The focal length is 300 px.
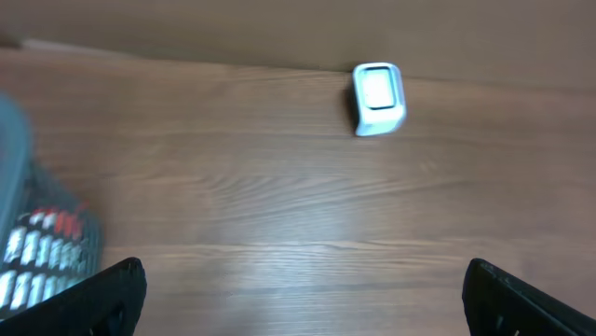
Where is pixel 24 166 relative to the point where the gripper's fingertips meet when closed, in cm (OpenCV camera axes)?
(-21.4, -3.6, 13.9)

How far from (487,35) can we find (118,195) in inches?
29.78

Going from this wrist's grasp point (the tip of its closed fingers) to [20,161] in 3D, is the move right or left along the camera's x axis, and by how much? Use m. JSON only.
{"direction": "left", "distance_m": 0.214}

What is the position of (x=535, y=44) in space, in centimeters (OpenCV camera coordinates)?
(49.4, -26.1, 62.6)

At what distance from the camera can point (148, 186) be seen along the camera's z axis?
518 millimetres

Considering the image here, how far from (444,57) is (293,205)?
463 mm

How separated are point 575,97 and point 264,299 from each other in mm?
923

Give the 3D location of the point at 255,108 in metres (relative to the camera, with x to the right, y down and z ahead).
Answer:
(-0.088, -0.122, 0.611)

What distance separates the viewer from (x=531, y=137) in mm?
705

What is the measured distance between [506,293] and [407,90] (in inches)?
27.18

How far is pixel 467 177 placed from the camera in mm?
633

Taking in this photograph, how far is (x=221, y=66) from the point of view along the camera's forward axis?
0.638 metres

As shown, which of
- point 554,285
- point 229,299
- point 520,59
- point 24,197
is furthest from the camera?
point 520,59

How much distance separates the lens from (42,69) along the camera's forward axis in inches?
22.41

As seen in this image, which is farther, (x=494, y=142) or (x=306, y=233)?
(x=494, y=142)

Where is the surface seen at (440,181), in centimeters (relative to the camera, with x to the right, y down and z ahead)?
(29.1, 2.5, 61.8)

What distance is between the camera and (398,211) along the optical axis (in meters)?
0.577

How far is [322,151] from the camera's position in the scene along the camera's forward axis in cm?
60.0

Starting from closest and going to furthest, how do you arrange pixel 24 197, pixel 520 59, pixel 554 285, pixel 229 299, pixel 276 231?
pixel 24 197 → pixel 229 299 → pixel 276 231 → pixel 554 285 → pixel 520 59

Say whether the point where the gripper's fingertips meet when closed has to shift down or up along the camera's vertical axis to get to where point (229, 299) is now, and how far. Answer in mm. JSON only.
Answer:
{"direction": "down", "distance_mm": 170}

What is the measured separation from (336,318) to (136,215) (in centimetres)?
37.0

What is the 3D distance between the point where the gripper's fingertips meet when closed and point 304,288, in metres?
0.435

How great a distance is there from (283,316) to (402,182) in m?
0.335

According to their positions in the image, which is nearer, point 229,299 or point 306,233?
point 229,299

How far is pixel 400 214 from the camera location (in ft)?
1.892

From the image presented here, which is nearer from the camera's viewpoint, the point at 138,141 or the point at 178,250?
the point at 178,250

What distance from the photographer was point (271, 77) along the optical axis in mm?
647
